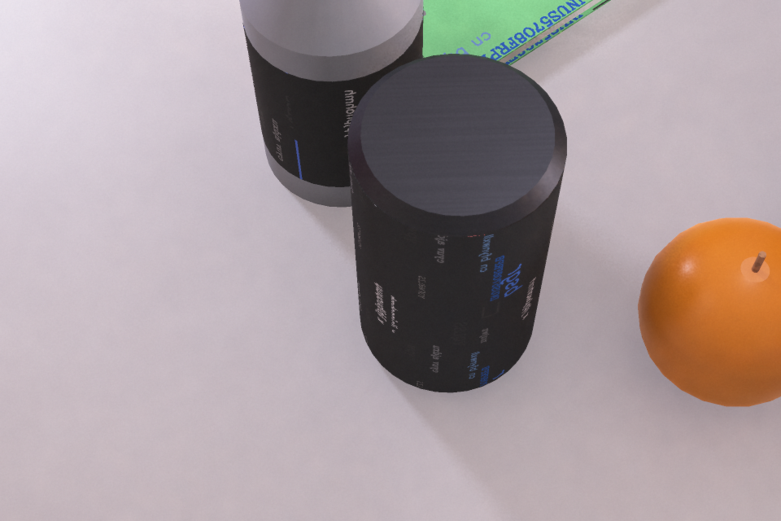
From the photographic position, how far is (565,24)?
0.551 m

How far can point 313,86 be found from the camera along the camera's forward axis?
44.0 cm

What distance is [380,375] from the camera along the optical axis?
472 mm

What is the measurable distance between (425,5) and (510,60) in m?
0.044

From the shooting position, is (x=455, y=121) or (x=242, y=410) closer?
(x=455, y=121)

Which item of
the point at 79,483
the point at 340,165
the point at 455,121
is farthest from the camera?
the point at 340,165

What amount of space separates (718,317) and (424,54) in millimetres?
182

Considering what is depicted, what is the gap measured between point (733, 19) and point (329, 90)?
20.9cm

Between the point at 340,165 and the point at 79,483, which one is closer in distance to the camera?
the point at 79,483

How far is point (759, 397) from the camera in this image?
0.432 metres

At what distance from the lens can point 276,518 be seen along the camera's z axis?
44.5cm

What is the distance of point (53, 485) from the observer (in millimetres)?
452

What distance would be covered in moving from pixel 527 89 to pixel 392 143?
4.6 cm

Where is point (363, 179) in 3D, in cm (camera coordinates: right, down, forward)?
(-0.8, -2.4, 37.2)

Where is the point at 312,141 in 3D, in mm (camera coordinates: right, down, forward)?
(-29, -44, 470)

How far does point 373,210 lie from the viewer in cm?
37.5

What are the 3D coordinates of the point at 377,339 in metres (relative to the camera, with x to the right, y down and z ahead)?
(-0.005, 0.028, 0.453)

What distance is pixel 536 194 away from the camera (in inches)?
14.49

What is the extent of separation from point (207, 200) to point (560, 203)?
142mm

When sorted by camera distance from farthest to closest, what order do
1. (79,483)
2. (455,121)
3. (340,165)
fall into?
(340,165) > (79,483) > (455,121)

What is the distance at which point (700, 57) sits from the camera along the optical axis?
1.781ft

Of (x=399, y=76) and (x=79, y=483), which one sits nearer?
(x=399, y=76)

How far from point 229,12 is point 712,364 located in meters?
0.266
